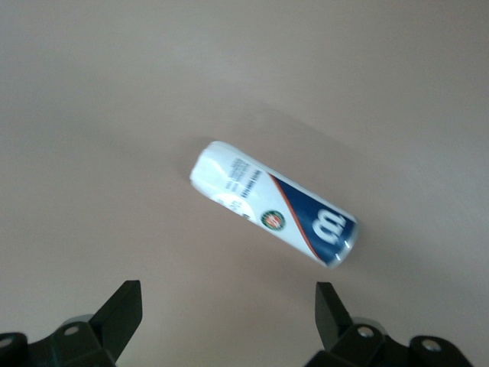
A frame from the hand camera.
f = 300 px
### How wide does the hand have to open to take the can?
Roughly 0.07 m.

### The can — how long is it?
I'd say 0.21 m.

### What's the distance to the can from the camera position?
I'd say 0.35 m.

